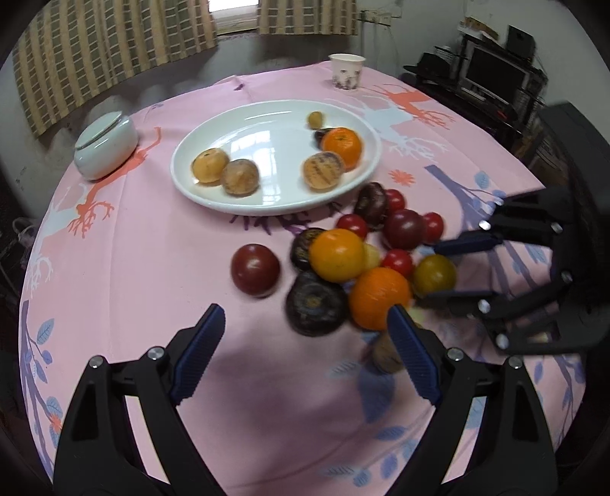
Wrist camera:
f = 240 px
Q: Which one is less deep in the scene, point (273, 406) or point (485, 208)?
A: Point (273, 406)
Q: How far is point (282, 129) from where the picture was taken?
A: 32.4 centimetres
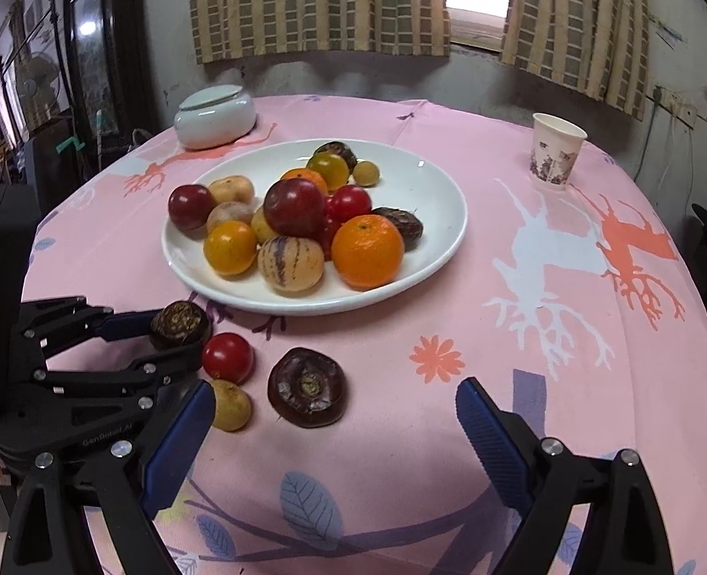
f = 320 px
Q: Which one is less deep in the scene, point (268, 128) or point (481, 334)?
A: Point (481, 334)
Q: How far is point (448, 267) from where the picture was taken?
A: 23.6 centimetres
